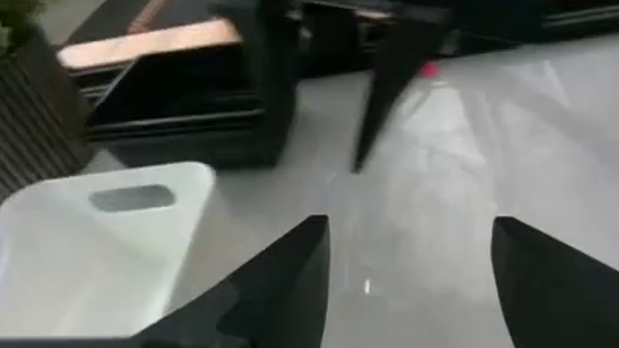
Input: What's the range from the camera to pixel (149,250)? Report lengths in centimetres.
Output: 35.3 centimetres
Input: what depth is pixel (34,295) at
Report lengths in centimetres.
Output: 31.8 centimetres
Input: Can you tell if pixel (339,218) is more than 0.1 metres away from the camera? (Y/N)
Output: Y
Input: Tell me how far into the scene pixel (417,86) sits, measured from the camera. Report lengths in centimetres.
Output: 43.1 centimetres
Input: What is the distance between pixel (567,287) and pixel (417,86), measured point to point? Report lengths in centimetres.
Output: 37.8 centimetres
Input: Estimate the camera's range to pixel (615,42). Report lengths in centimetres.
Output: 40.8 centimetres
